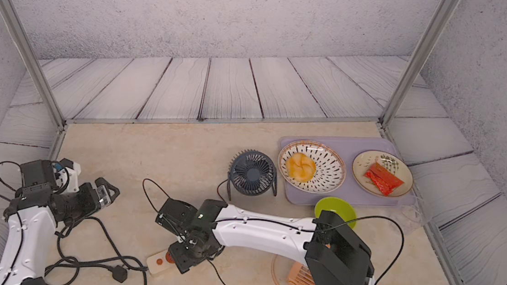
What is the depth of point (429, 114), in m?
1.028
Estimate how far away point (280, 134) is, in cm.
120.9
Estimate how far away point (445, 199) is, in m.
0.982
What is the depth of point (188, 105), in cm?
122.0
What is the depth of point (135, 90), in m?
1.174
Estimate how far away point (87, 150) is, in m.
1.157
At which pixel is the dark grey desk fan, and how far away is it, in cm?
(261, 163), 97.0 cm
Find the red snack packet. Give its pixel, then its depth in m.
(377, 175), 1.042 m
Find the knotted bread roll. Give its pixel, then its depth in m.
(301, 167), 1.049 m
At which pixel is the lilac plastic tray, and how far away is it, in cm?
(350, 148), 112.0 cm
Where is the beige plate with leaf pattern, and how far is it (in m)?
(383, 173), 1.060 m
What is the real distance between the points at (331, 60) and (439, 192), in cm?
50.0
